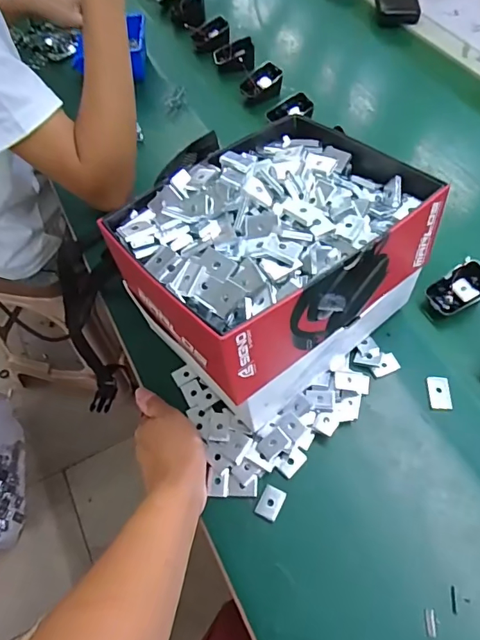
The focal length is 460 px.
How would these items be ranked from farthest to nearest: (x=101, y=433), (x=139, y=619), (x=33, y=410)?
(x=101, y=433) > (x=33, y=410) > (x=139, y=619)

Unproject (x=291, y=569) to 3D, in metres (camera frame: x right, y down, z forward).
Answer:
(0.045, 0.221, 0.410)

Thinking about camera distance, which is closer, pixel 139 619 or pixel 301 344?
pixel 139 619

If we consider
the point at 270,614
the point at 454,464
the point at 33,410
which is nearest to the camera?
the point at 270,614

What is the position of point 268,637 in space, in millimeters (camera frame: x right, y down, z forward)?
(24, 267, 388)

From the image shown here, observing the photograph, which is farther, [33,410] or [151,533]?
[33,410]

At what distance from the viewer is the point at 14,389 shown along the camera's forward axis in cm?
128.5

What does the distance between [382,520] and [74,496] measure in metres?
0.891

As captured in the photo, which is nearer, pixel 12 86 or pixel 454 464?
pixel 454 464

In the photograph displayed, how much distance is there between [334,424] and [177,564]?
195 mm

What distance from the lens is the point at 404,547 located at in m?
0.412

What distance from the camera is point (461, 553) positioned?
1.315ft

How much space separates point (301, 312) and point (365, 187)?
161 millimetres

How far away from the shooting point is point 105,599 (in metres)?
0.301

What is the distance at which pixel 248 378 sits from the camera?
0.356 metres

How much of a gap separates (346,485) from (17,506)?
949 millimetres

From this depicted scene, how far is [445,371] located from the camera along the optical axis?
1.631 feet

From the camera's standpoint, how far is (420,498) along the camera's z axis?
427 mm

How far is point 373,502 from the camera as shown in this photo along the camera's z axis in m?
0.431

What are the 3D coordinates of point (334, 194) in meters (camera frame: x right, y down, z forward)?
(0.085, -0.114, 0.419)

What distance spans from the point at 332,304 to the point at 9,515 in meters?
1.051

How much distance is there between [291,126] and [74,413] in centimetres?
109.1

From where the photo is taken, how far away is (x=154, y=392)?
1.650 ft
